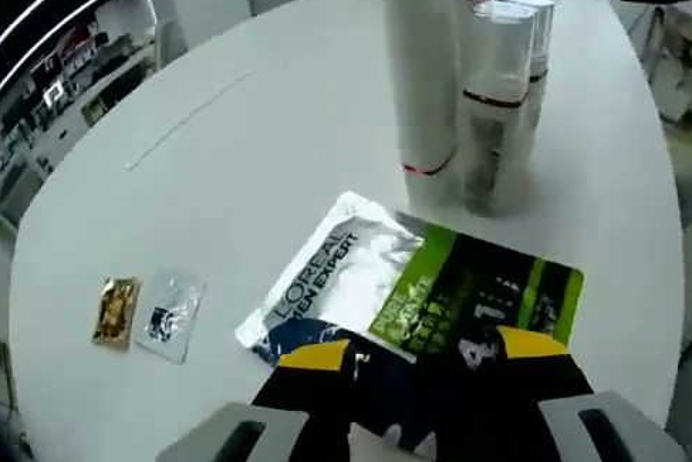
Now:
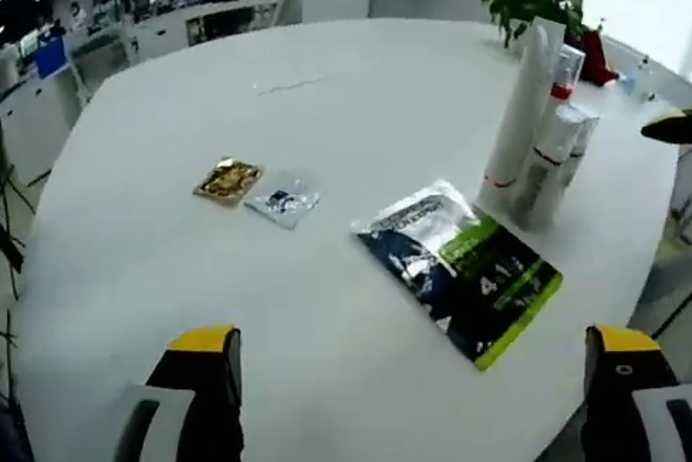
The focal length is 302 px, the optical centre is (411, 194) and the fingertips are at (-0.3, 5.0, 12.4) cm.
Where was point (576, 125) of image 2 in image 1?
[526, 25]
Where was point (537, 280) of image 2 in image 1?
[547, 299]
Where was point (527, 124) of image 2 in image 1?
[437, 59]
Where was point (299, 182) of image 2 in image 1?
[174, 283]
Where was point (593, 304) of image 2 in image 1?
[636, 292]
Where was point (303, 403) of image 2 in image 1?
out of view
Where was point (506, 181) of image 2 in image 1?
[441, 161]
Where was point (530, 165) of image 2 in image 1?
[470, 121]
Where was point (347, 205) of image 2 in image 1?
[234, 292]
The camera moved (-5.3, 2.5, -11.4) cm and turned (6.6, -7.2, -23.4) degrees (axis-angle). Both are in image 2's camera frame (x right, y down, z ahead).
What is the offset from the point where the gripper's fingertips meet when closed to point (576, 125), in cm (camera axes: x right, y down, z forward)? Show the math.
Match in image 1: (526, 25)
Lens distortion: too large to triangulate
Estimated depth ≈ 21.5 cm
Right of the camera ≈ 13.4 cm
Down from the camera ≈ -5.6 cm
Offset = (right, down, depth) - fingertips = (13.4, -5.6, 21.5) - (-0.3, 5.0, 12.4) = (13.7, -10.6, 9.1) cm
Between the fingers? no
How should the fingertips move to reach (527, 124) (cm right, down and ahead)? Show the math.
Match in image 1: (437, 59)
Lens distortion: too large to triangulate
Estimated depth ≈ 23.7 cm
Right of the camera ≈ 9.8 cm
Down from the camera ≈ -5.9 cm
Offset = (right, down, depth) - fingertips = (9.8, -5.9, 23.7) - (-0.3, 5.0, 12.4) = (10.1, -10.9, 11.3) cm
Between the fingers? no
